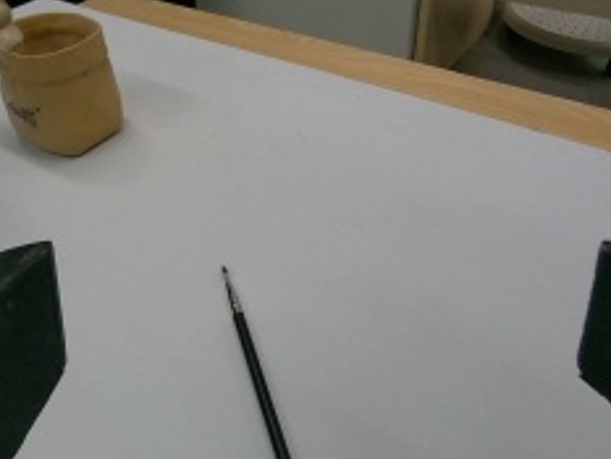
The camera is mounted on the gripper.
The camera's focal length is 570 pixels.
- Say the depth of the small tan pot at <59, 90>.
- ~0.37 m
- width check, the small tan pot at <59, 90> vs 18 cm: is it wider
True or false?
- false
